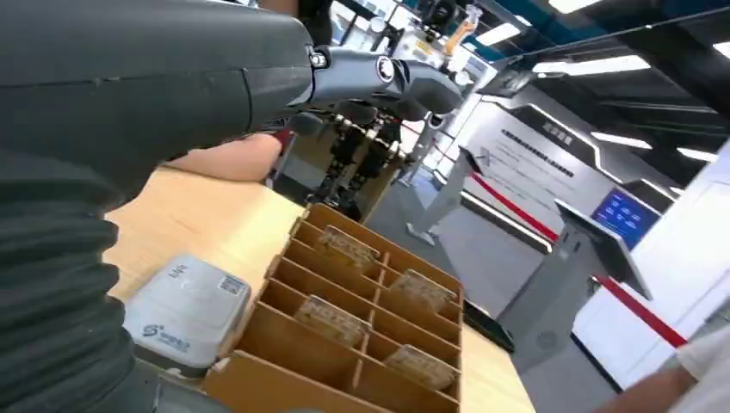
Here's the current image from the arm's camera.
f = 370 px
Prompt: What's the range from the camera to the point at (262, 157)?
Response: 72.4 centimeters.

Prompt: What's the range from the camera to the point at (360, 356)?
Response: 30.4 centimeters.

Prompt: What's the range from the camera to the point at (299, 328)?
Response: 29.8 centimeters.

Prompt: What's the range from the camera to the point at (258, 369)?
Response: 26.2 centimeters.

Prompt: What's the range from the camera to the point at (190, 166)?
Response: 62.6 centimeters.

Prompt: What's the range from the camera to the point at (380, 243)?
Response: 41.9 centimeters.

